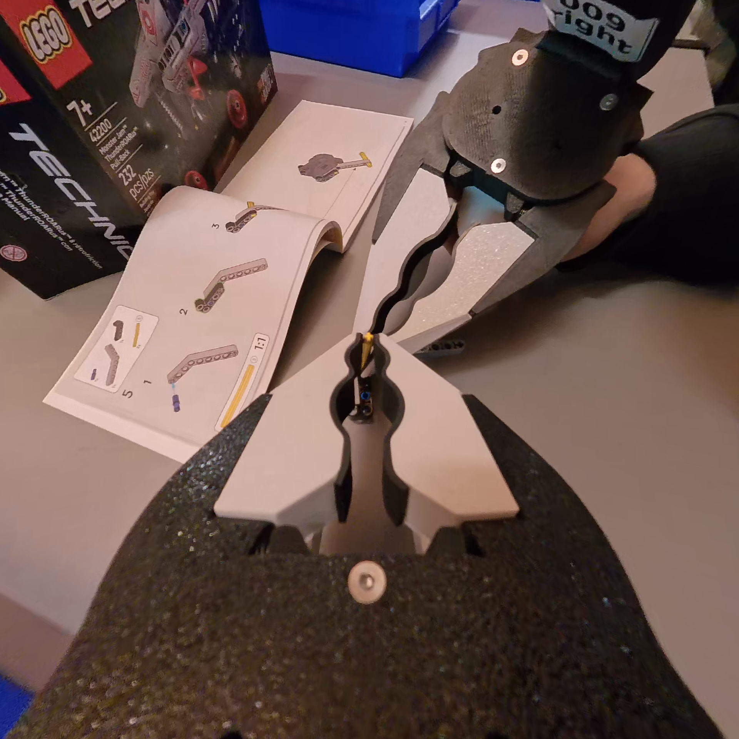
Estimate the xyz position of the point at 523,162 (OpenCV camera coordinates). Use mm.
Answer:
(64, -86, 129)

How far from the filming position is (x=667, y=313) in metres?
0.218

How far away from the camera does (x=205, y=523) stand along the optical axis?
0.062 metres

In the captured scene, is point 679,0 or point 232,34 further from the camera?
point 232,34

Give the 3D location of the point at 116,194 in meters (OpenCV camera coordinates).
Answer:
(-0.159, -0.110, 0.194)

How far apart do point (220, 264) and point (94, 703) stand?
0.675 feet

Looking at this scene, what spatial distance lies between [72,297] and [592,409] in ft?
1.179

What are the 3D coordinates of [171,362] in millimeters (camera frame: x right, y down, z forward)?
(-125, -4, 195)

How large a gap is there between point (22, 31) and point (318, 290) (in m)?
0.173

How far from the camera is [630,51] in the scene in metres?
0.108

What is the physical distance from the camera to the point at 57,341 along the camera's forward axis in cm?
20.9

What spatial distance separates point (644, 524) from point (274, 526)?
0.641 ft

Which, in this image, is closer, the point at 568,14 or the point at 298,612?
the point at 298,612

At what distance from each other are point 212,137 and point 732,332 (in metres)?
0.420

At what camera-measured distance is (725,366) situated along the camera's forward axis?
0.200 metres

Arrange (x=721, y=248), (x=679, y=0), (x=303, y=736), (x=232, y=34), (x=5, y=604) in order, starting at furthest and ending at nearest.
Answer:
(x=232, y=34)
(x=721, y=248)
(x=5, y=604)
(x=679, y=0)
(x=303, y=736)

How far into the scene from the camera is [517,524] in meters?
0.063

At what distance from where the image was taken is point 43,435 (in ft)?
0.594

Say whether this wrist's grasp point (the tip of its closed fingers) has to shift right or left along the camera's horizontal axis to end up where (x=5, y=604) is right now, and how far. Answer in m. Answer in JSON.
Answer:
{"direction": "left", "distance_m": 0.172}

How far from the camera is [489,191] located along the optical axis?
148mm

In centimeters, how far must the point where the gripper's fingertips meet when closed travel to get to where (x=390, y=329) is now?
6.5

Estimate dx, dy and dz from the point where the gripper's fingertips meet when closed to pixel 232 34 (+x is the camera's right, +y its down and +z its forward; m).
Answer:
(-0.117, -0.271, 0.111)

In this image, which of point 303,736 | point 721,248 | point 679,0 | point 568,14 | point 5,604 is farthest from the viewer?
point 721,248

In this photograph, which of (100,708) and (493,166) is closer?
(100,708)

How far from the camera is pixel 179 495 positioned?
67 mm

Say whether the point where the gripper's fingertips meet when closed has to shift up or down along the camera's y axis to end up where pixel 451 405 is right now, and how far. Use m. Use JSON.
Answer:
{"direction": "down", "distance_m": 0.025}

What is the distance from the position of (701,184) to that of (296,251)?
246 mm
